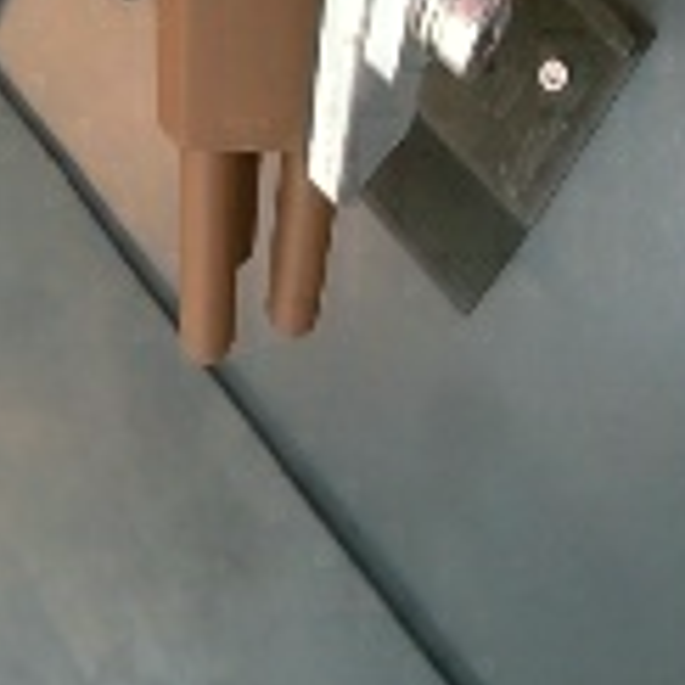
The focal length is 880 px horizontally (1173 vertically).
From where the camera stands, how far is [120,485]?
0.43 m

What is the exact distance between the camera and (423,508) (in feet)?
1.42

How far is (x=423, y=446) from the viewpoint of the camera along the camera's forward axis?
42.6 cm

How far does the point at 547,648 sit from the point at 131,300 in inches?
9.27

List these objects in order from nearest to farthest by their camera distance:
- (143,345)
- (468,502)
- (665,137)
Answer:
1. (665,137)
2. (468,502)
3. (143,345)

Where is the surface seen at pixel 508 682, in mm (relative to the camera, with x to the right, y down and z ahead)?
(74, 115, 432)

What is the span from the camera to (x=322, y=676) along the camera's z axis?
42.6 cm

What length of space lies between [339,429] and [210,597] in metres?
0.09

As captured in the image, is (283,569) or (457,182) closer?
(457,182)

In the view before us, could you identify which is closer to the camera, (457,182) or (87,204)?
(457,182)

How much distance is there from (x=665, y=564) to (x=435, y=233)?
0.458 ft

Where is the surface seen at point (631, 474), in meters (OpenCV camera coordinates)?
(0.118, 0.040, 0.391)

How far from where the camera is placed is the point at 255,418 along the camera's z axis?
0.46m

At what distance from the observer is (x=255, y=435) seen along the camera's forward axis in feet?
1.47

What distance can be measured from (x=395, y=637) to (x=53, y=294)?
0.22 m

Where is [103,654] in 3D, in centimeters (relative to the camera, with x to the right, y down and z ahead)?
(-11.3, 11.0, 41.5)

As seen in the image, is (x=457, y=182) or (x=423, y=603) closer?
(x=457, y=182)

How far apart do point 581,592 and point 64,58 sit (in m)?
0.33

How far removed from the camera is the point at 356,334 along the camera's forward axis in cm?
42.8

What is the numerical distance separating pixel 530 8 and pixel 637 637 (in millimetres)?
204

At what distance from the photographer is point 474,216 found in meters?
0.38

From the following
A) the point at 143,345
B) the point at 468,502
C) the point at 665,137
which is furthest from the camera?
the point at 143,345

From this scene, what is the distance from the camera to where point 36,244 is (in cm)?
45.9
